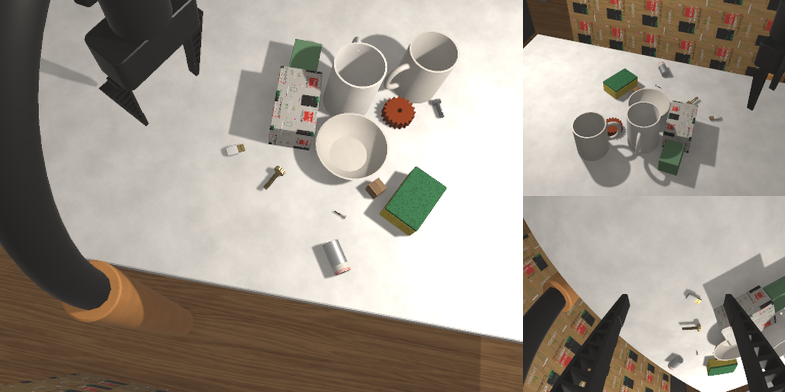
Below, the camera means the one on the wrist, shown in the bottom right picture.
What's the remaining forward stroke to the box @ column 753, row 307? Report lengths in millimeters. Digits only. 78
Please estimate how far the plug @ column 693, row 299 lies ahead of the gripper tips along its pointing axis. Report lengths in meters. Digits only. 0.11
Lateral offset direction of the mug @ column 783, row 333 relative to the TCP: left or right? right
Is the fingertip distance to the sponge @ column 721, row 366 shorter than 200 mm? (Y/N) N
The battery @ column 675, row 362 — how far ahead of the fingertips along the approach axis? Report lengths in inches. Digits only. 4
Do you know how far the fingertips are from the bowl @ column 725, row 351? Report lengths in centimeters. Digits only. 33
